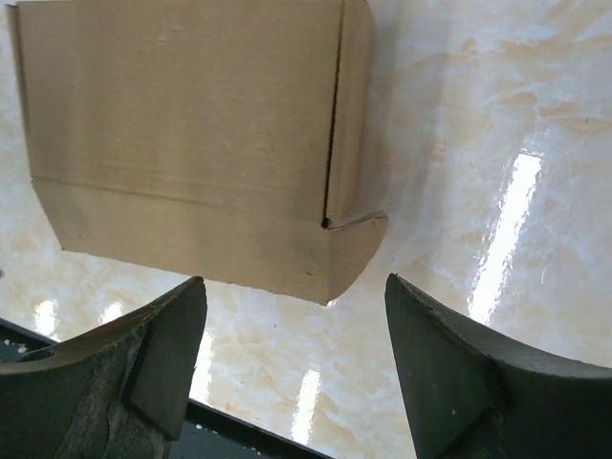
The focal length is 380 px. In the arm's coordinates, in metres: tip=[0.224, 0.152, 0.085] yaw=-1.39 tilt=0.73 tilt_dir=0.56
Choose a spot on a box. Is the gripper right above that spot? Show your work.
Box: pixel (192, 124)
Going straight down, the gripper lands at: (314, 266)
Gap right in the image ≈ -0.059 m
Gap up in the image ≈ 0.064 m
Image right, in the arm's axes = (cos(yaw), sin(yaw)) = (cos(-1.39), sin(-1.39)) = (0.180, -0.984)
Image up, in the arm's axes = (-sin(yaw), cos(yaw)) = (0.984, 0.180)
Move = gap right · image right + gap up · image up = -0.059 · (0.180, -0.984) + 0.064 · (0.984, 0.180) = (0.052, 0.070) m
New position = tip + move = (0.224, 0.152) + (0.052, 0.070) = (0.276, 0.222) m
Length of the move = √(0.052² + 0.070²) = 0.087 m
Lined up (within 0.02 m)? 0.087 ≥ 0.02, so no
